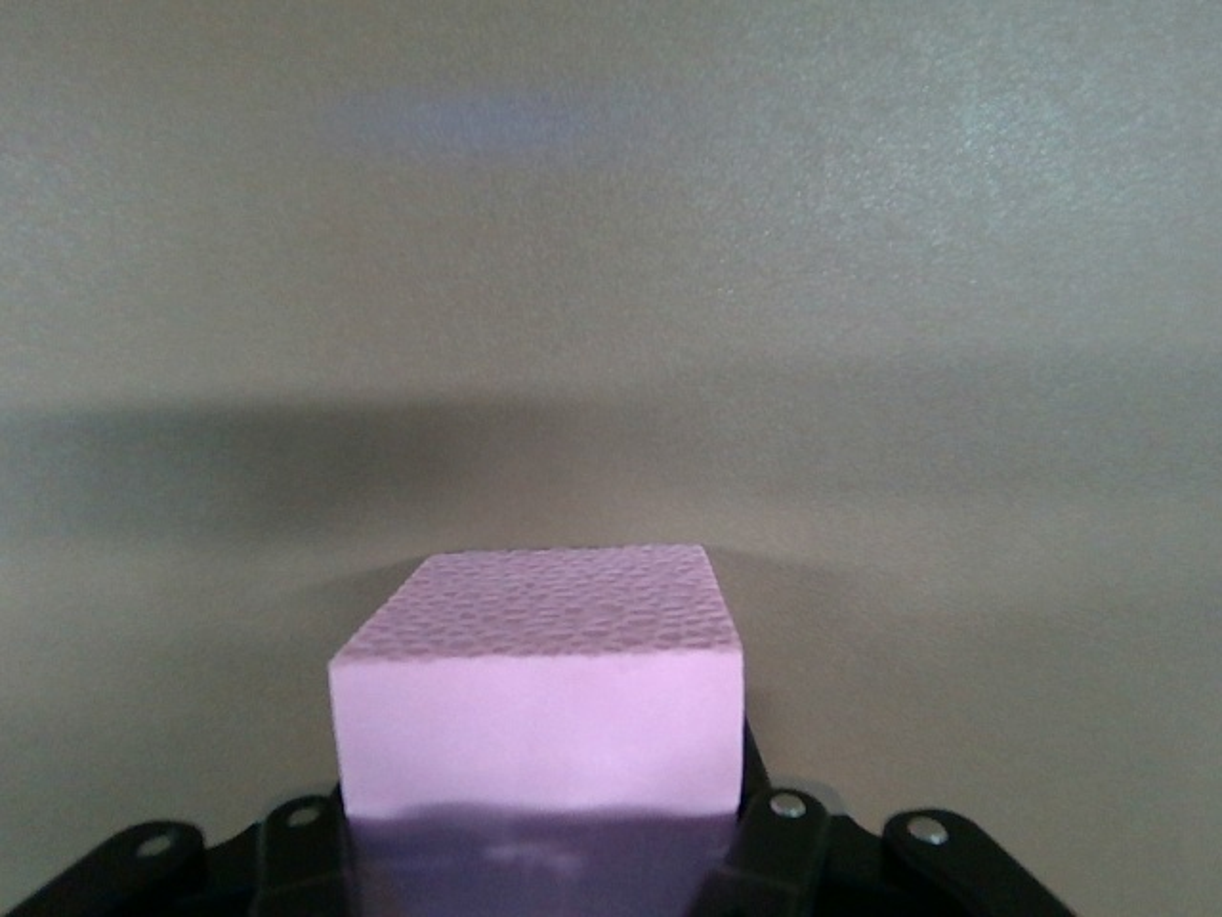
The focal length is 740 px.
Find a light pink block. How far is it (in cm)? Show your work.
Location: (520, 679)
Endpoints: (331, 685), (741, 680)
Span in the image = √((741 - 331)² + (685 - 680)²) = 410 px
Real span ≈ 5.8 cm
Depth = focal length × real span / span in the image = 740 × 5.8 / 410 = 10.5 cm
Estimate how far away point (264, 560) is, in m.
0.16
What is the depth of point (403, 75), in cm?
14.1
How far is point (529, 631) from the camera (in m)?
0.11
